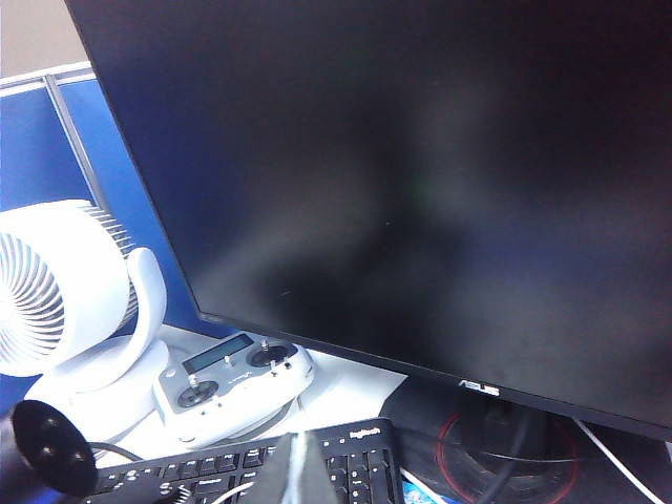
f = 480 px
Query: where is the big dark monitor relative to the camera? answer as x, y, z in cm, using x right, y down, z forward.
Result: 4.4, -3.9, 28.8
